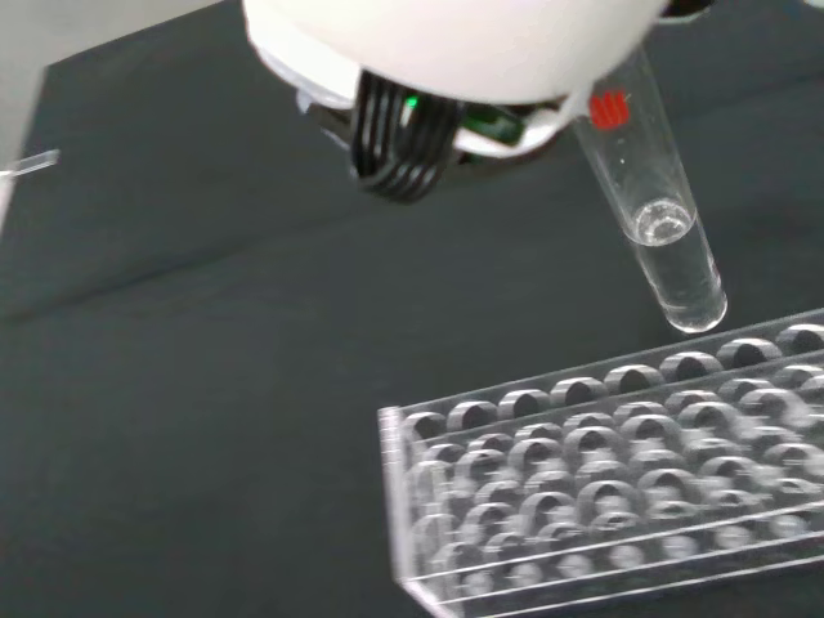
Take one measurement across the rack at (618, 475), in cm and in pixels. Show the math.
True size ≈ 10.4 cm
Edge pixels: (594, 364), (637, 593)
Apparent size = √((637 − 594)² + (593 − 364)²) = 233 px
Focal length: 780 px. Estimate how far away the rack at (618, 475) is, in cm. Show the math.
Distance = focal length × true size ÷ apparent size = 780 × 10.4 ÷ 233 = 34.8 cm
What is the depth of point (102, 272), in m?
0.59
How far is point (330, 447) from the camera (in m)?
0.45
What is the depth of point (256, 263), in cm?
54.8
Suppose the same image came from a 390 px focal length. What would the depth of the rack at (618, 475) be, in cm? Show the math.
Distance = focal length × true size ÷ apparent size = 390 × 10.4 ÷ 233 = 17.4 cm
